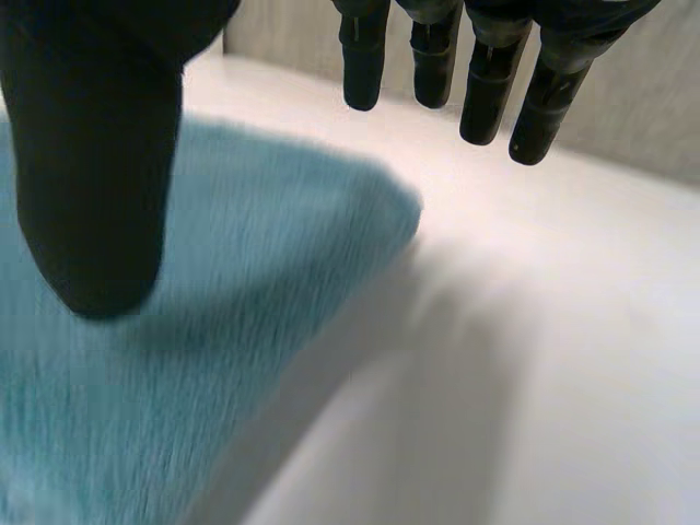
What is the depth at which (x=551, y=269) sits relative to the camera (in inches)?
12.51

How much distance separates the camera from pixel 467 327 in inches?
10.46

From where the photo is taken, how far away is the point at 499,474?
0.196 m

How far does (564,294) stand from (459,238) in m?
0.085

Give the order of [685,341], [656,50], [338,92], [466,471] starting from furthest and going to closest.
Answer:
1. [338,92]
2. [656,50]
3. [685,341]
4. [466,471]

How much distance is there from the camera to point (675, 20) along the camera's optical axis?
44.1 cm

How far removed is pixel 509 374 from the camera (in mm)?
240

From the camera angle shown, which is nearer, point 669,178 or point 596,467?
point 596,467

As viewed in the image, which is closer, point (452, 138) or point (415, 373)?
point (415, 373)

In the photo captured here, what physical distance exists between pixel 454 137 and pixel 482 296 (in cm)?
29.7

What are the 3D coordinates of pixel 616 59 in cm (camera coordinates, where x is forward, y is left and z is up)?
(48.2, -30.5, 22.5)

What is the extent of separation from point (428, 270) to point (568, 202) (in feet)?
0.658

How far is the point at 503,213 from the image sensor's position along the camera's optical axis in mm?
378

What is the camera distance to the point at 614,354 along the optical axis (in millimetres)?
255

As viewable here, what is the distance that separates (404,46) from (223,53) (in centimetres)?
38.7

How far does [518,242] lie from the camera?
34.4 cm

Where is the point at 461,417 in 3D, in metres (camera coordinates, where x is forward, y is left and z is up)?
(0.217, -0.058, -0.080)

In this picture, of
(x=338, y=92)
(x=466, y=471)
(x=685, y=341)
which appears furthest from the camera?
(x=338, y=92)

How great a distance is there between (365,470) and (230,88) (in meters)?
0.560

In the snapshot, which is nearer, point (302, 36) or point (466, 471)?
point (466, 471)

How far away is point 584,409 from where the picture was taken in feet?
0.741

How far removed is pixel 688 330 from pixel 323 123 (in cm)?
40.2

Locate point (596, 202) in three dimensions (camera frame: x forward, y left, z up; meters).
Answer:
(0.420, -0.246, 0.055)
